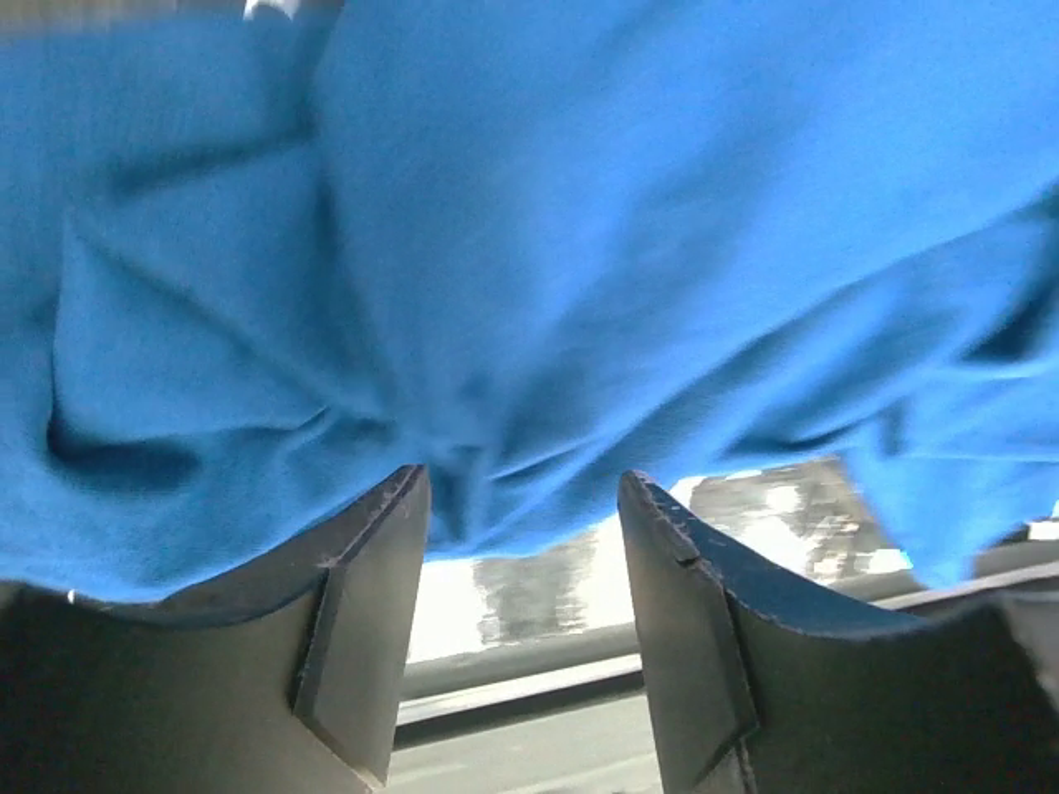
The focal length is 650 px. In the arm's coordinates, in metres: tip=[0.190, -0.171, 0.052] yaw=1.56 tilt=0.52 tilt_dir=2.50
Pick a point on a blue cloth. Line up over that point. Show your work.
Blue cloth: pixel (535, 248)
Going straight down, the gripper lands at: (499, 444)
Error right in the picture ~ 0.005 m
Error up in the picture ~ 0.052 m
Picture right, in the arm's axes = (cos(yaw), sin(yaw)) = (cos(1.56), sin(1.56)) = (0.011, 1.000)
Picture up, in the arm's axes = (-sin(yaw), cos(yaw)) = (-1.000, 0.011)
Move = error right * picture right + error up * picture up = 0.005 * (0.011, 1.000) + 0.052 * (-1.000, 0.011) = (-0.052, 0.006) m
Target = tip + move = (0.190, -0.171) + (-0.052, 0.006) = (0.138, -0.165) m
Length of the move = sqrt((-0.052)**2 + 0.006**2) = 0.052 m
Lined up already (within 0.02 m)? 0.052 >= 0.02, so no
